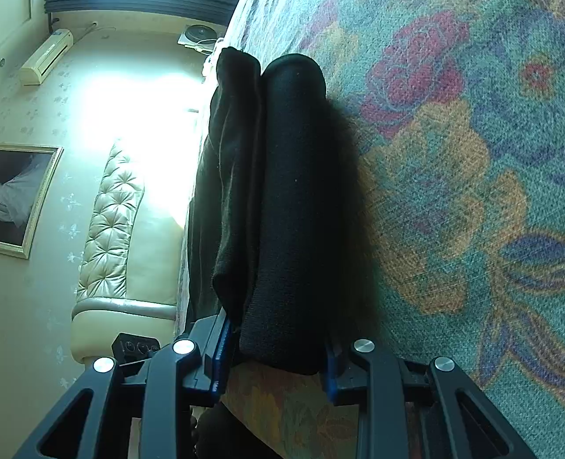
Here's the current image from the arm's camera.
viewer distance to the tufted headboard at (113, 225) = 49.0 inches
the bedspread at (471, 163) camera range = 2.6 inches
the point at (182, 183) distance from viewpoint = 55.8 inches
